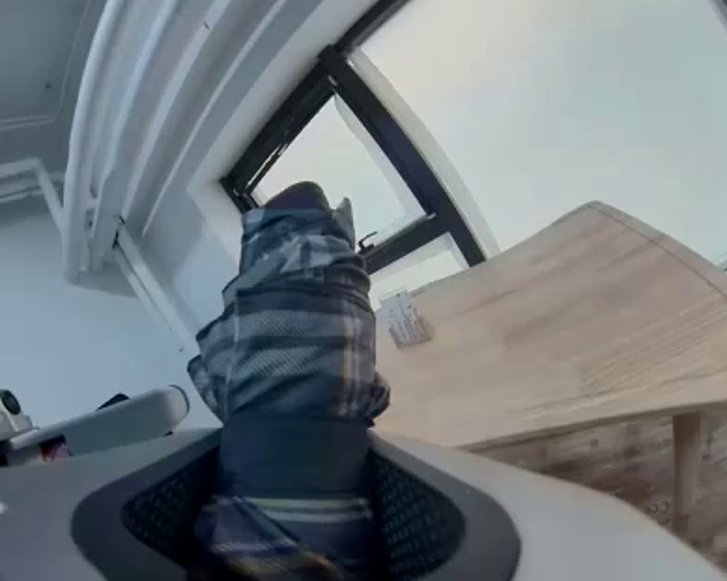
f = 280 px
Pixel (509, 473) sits 72 millimeters from the camera.
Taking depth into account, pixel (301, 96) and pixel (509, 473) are 1455 millimeters apart.
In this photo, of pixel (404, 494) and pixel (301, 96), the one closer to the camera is pixel (404, 494).
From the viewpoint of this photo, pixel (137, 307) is 1623 millimeters away.
